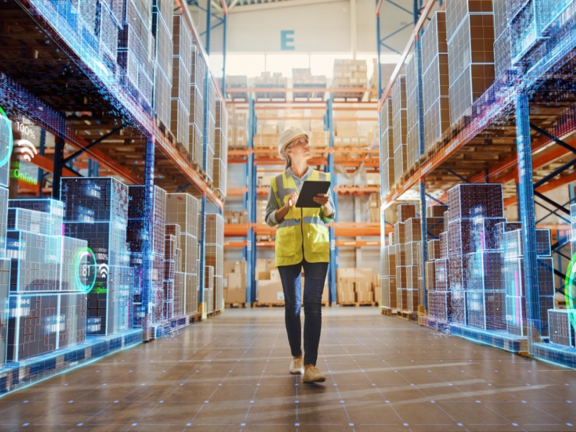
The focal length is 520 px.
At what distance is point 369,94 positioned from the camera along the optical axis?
67.3 ft

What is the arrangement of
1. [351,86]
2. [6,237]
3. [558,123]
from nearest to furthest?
[6,237], [558,123], [351,86]

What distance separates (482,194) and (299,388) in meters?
4.78

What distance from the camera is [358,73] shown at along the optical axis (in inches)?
771

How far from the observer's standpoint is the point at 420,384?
3817 mm

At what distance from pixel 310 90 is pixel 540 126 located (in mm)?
13190

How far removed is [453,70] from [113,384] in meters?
6.76

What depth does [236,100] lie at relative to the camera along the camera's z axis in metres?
21.8

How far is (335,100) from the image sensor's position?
2194 cm

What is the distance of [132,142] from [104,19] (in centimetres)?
300

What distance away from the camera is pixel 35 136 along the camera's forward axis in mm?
9905

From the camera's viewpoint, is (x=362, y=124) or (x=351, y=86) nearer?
(x=351, y=86)

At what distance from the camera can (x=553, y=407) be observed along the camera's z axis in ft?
10.1

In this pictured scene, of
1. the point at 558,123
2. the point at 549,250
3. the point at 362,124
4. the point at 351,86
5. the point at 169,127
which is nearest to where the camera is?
the point at 549,250

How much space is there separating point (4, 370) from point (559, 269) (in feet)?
57.0

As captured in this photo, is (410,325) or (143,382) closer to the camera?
(143,382)

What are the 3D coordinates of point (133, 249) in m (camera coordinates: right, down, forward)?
(-2.17, 0.47, 7.35)

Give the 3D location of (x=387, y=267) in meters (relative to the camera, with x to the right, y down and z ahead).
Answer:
(2.38, 1.23, 12.52)

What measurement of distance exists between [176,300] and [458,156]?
5.40 metres

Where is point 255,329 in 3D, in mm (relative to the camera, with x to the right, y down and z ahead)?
(-531, 1879, 8676)

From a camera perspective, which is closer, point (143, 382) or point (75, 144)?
point (143, 382)

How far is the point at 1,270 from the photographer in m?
3.60

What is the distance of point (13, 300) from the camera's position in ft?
12.7
